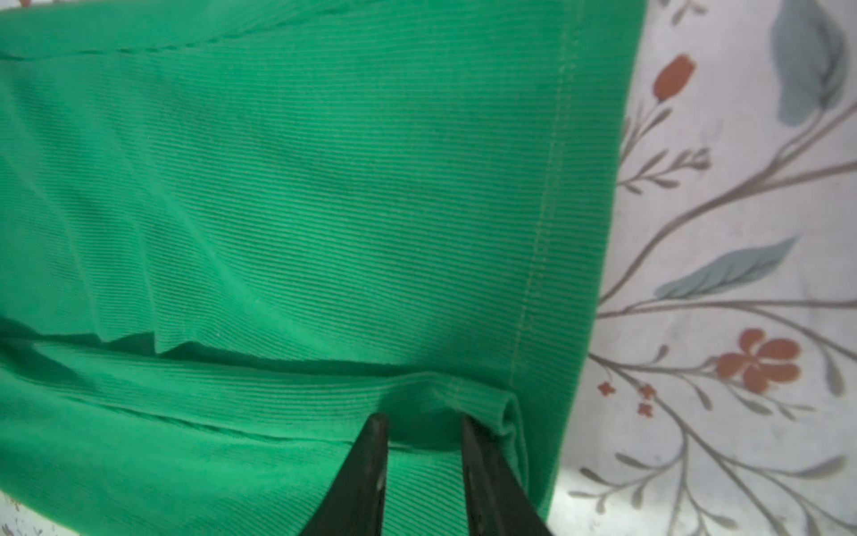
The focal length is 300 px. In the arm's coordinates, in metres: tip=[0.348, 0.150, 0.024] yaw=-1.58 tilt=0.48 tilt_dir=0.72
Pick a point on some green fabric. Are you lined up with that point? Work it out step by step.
Green fabric: pixel (308, 190)
Going straight down, the gripper lands at: (424, 428)
Gap right in the picture ≈ -0.037 m
Gap up in the picture ≈ 0.071 m
Picture right, in the arm's axes = (cos(yaw), sin(yaw)) = (cos(-1.58), sin(-1.58)) = (-0.009, -1.000)
Picture up, in the arm's axes = (-sin(yaw), cos(yaw)) = (1.000, -0.009)
Move = gap right × picture right + gap up × picture up = -0.037 × (-0.009, -1.000) + 0.071 × (1.000, -0.009) = (0.071, 0.036) m
Target = tip + move = (0.348, 0.150) + (0.071, 0.036) = (0.419, 0.186) m
Distance to move = √(0.071² + 0.036²) = 0.080 m
Lined up (within 0.02 m)? 0.080 ≥ 0.02, so no
